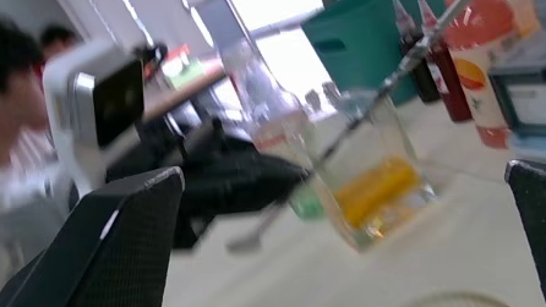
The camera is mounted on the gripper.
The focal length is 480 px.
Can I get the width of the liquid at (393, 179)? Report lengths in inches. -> 1.3 inches
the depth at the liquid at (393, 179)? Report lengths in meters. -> 0.413 meters
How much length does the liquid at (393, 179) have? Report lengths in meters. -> 0.072 meters
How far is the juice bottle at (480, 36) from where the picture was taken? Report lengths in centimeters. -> 41.7 centimeters
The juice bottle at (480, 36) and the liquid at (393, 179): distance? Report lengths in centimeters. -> 14.7 centimeters
